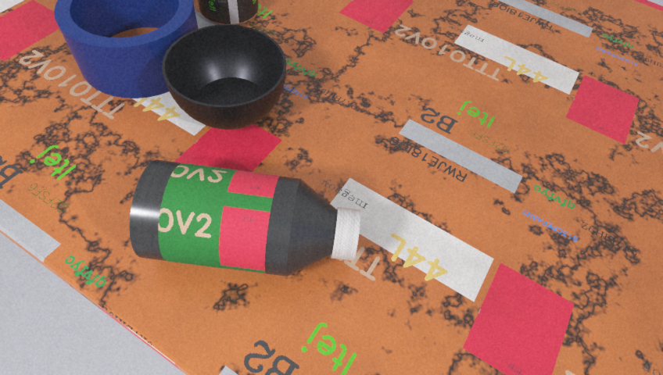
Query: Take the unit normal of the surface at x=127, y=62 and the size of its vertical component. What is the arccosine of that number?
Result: Approx. 90 degrees
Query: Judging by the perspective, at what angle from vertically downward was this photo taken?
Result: Approx. 34 degrees
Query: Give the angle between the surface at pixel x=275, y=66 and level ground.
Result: Approx. 75 degrees
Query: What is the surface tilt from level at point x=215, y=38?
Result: Approx. 83 degrees
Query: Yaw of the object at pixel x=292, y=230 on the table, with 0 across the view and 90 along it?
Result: Approx. 6 degrees
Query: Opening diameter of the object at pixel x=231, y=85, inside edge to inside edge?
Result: Approx. 0.08 metres
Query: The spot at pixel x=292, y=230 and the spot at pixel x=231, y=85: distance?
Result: Approx. 0.17 metres
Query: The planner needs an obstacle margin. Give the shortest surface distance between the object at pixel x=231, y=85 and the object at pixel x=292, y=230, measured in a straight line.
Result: Approx. 0.04 metres
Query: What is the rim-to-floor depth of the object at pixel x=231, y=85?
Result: Approx. 0.04 metres
